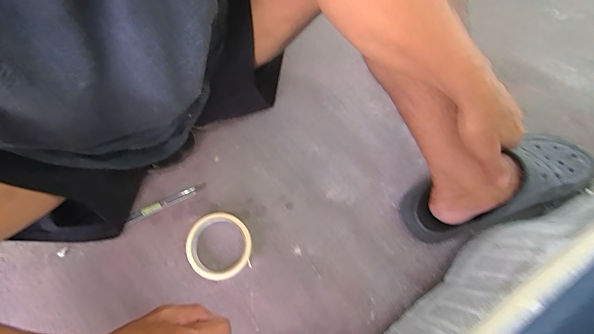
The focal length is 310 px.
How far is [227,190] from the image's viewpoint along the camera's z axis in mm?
502

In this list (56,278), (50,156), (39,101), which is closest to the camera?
(39,101)

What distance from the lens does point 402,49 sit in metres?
0.311

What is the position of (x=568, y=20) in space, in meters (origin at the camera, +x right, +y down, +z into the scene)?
(0.531, -0.287, 0.610)

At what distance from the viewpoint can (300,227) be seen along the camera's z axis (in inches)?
19.20

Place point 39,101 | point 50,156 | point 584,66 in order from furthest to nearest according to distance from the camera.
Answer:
point 584,66 > point 50,156 > point 39,101

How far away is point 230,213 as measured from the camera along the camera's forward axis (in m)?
0.478

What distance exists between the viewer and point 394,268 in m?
0.476

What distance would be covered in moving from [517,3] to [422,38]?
1.641ft

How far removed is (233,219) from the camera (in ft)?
1.560

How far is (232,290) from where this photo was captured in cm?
46.2

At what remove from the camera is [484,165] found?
38.8 cm

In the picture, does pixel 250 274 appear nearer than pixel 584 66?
Yes

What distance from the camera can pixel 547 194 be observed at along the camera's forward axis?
1.412ft

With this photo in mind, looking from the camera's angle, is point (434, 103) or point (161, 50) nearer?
point (161, 50)

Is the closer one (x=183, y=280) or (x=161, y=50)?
(x=161, y=50)

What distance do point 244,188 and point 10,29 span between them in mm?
343

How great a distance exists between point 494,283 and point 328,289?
22.0cm

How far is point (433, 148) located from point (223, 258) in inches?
13.40

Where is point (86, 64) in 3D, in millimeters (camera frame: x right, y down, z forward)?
(-167, -81, 246)

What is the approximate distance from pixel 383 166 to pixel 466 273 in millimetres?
198

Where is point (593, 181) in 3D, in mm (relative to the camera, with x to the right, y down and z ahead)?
(420, 21, 441)

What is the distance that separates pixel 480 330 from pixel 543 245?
12.3cm
